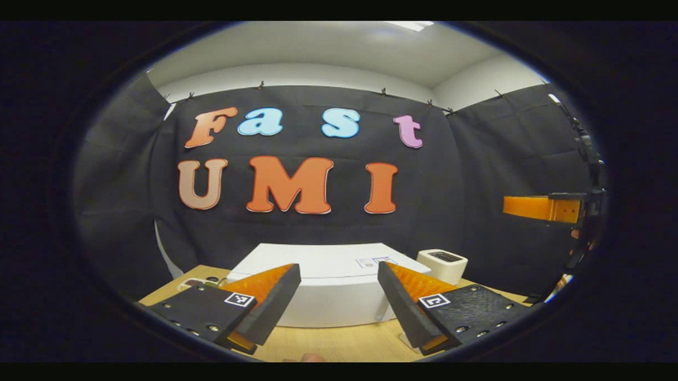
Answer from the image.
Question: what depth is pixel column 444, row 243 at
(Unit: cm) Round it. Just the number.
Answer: 84

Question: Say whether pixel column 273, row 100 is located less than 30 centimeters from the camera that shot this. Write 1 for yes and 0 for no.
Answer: 0

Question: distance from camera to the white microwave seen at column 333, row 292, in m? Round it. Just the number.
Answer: 0.27

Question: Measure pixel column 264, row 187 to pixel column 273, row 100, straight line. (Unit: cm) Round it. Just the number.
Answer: 50

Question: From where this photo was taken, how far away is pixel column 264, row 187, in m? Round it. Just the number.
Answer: 0.72

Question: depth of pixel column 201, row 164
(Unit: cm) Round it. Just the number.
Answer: 67

